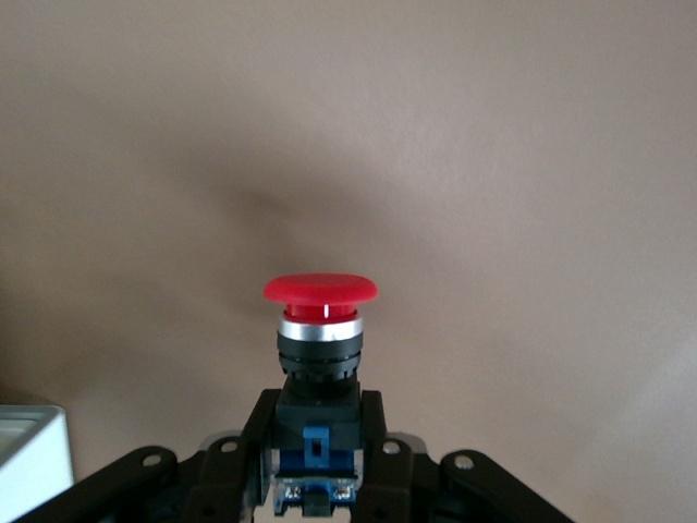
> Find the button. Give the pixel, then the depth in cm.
column 320, row 326, 13.6 cm
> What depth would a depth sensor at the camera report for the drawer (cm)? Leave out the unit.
Not in this picture
